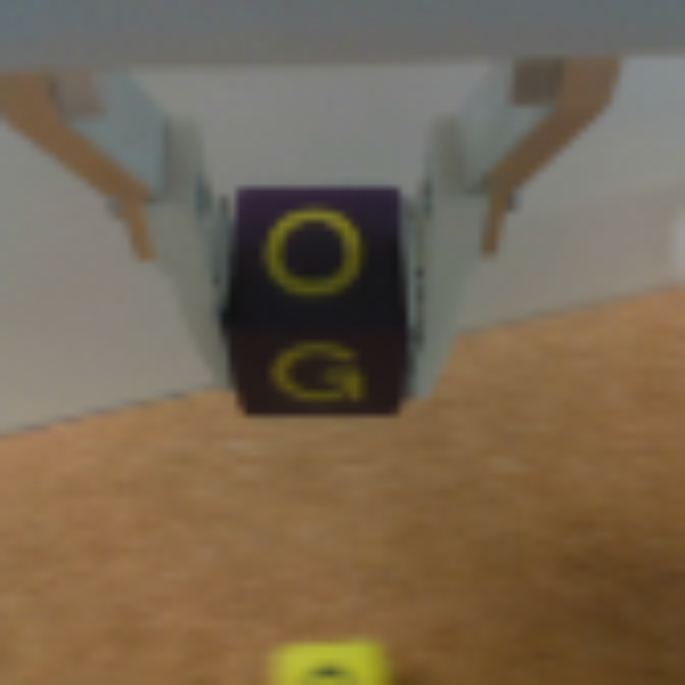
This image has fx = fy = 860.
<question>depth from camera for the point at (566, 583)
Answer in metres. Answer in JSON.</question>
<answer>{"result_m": 0.333}</answer>
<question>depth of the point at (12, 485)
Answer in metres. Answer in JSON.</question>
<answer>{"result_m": 0.385}</answer>
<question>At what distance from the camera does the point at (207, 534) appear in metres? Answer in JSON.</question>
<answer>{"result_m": 0.361}</answer>
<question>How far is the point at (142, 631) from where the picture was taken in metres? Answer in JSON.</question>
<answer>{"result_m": 0.340}</answer>
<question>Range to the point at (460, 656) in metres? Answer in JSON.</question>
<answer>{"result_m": 0.321}</answer>
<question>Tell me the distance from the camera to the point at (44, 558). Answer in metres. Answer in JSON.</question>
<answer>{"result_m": 0.363}</answer>
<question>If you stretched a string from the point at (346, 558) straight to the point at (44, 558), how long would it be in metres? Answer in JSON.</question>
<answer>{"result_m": 0.127}</answer>
